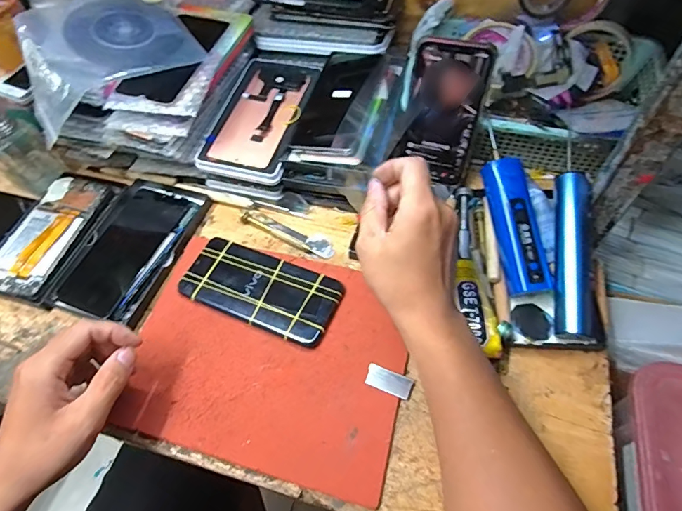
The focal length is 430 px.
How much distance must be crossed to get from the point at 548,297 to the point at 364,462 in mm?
226

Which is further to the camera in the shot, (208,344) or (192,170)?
(192,170)

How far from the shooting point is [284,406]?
1.225 feet

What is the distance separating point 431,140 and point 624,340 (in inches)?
11.74

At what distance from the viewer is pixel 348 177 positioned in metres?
0.498

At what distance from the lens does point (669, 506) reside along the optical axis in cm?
35.6

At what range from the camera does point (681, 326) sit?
46.0 cm

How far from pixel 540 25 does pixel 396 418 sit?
1.534 feet

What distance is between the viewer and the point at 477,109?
44.0cm

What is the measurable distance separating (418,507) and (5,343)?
417 millimetres

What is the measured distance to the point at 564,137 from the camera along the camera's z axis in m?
0.441

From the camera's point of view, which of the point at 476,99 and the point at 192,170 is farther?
the point at 192,170

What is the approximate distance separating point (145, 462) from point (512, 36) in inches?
27.38

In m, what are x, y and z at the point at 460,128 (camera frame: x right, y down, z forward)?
(0.123, -0.132, 0.458)

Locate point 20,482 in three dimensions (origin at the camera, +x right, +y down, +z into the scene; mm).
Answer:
(-219, 155, 287)

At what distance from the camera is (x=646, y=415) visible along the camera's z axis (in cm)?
39.3

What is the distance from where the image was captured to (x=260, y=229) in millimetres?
487

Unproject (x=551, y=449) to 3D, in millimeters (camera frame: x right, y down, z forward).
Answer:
(165, 153, 351)

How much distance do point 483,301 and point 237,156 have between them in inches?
11.77

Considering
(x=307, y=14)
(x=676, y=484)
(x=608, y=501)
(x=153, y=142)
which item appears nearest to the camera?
(x=608, y=501)

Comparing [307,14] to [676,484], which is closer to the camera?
[676,484]

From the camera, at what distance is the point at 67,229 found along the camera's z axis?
479 mm

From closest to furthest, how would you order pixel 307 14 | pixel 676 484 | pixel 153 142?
pixel 676 484, pixel 153 142, pixel 307 14
